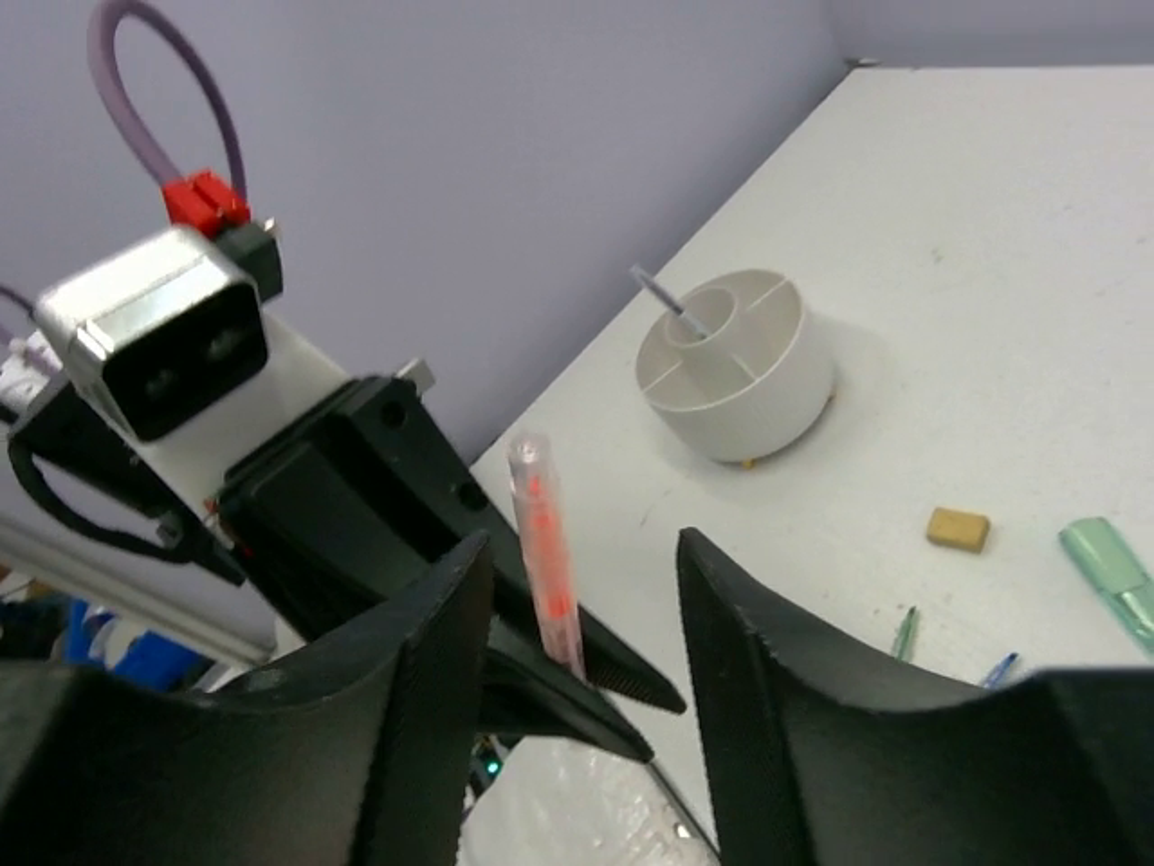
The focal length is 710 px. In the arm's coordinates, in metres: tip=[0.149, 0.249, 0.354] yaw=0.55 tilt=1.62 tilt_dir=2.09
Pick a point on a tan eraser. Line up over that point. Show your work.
Tan eraser: at (956, 527)
Spot straight below the gripper: (584, 529)
Gap right in the image ~ 0.057 m
Gap up in the image ~ 0.182 m
Image right, in the arm's axes = (cos(yaw), sin(yaw)) = (cos(0.55), sin(0.55)) = (0.853, 0.523)
Image up, in the arm's axes = (-sin(yaw), cos(yaw)) = (-0.523, 0.853)
Move = gap right * image right + gap up * image up = 0.057 * (0.853, 0.523) + 0.182 * (-0.523, 0.853) = (-0.047, 0.185) m
Target = tip + move = (0.149, 0.249) + (-0.047, 0.185) = (0.102, 0.434) m
Distance to move = sqrt((-0.047)**2 + 0.185**2) = 0.191 m
Lined up before the move (within 0.02 m)? 0.191 >= 0.02, so no
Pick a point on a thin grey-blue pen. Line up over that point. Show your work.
Thin grey-blue pen: at (666, 298)
Spot straight below the gripper: (584, 529)
Gap right in the image ~ -0.070 m, after correcting for the viewing angle (in raw pixels, the point is right of the landing spot)
Gap up in the image ~ 0.385 m
Image right, in the arm's axes = (cos(yaw), sin(yaw)) = (cos(0.55), sin(0.55)) = (0.853, 0.523)
Image up, in the arm's axes = (-sin(yaw), cos(yaw)) = (-0.523, 0.853)
Move = gap right * image right + gap up * image up = -0.070 * (0.853, 0.523) + 0.385 * (-0.523, 0.853) = (-0.261, 0.292) m
Target = tip + move = (0.149, 0.249) + (-0.261, 0.292) = (-0.112, 0.541) m
Distance to move = sqrt((-0.261)**2 + 0.292**2) = 0.392 m
Lined up before the move (within 0.02 m)? 0.392 >= 0.02, so no
